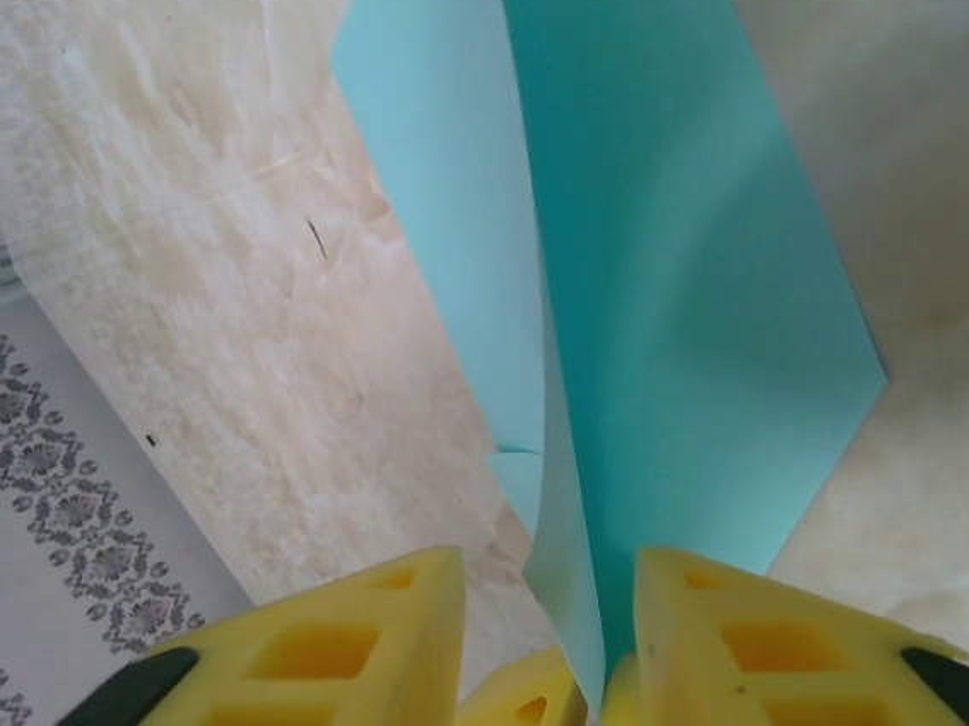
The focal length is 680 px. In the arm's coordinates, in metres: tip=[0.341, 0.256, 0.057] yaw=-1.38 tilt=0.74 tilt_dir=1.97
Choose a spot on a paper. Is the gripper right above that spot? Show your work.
Paper: pixel (549, 72)
Spot straight below the gripper: (705, 425)
Offset right in the picture ≈ -0.037 m
Offset up in the picture ≈ 0.054 m
Picture right, in the arm's axes = (cos(yaw), sin(yaw)) = (cos(-1.38), sin(-1.38)) = (0.190, -0.982)
Picture up, in the arm's axes = (-sin(yaw), cos(yaw)) = (0.982, 0.190)
Move = offset right · picture right + offset up · picture up = -0.037 · (0.190, -0.982) + 0.054 · (0.982, 0.190) = (0.046, 0.047) m
New position = tip + move = (0.341, 0.256) + (0.046, 0.047) = (0.387, 0.303) m
Length of the move = √(0.046² + 0.047²) = 0.066 m
Lined up (within 0.02 m)? 0.066 ≥ 0.02, so no
